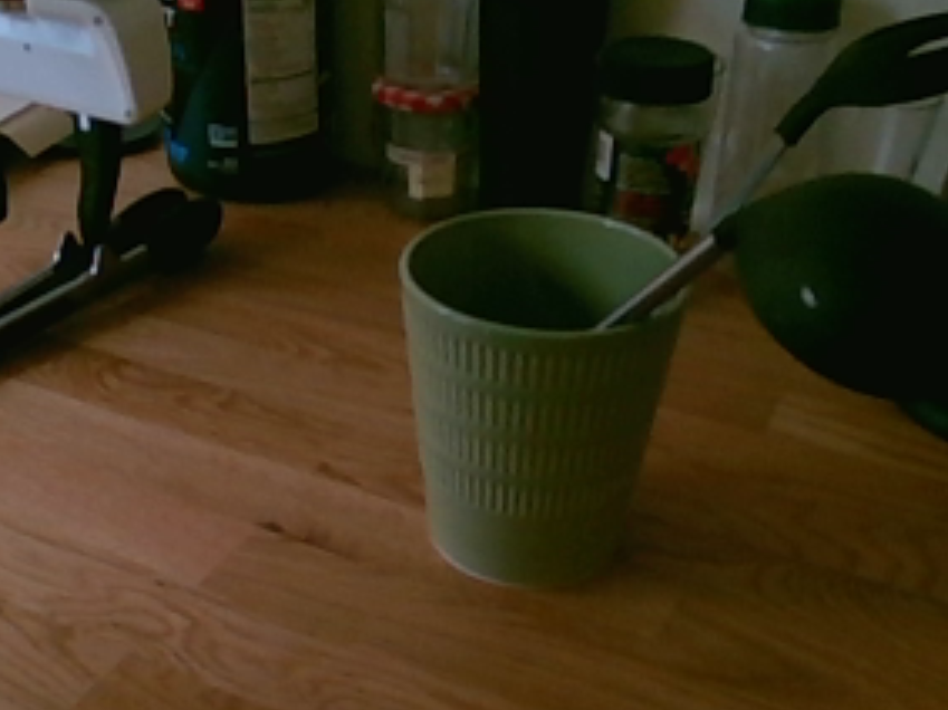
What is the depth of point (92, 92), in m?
0.753
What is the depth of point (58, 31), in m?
0.748
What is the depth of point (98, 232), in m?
0.821
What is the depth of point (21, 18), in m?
0.756
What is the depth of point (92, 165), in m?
0.791
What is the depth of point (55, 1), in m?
0.722
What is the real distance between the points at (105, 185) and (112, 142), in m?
0.028
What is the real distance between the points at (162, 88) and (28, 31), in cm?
8.5
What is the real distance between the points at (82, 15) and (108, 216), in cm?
13.7
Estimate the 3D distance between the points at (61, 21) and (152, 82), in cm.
6.1
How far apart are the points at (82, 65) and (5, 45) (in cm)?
5.7
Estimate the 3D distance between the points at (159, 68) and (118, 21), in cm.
4.0
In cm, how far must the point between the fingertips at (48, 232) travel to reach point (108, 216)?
5.5
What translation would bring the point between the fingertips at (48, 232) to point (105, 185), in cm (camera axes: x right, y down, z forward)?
4.7, -2.2, -4.9
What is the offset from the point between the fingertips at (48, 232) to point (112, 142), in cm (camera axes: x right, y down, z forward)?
5.4, -4.6, -6.2
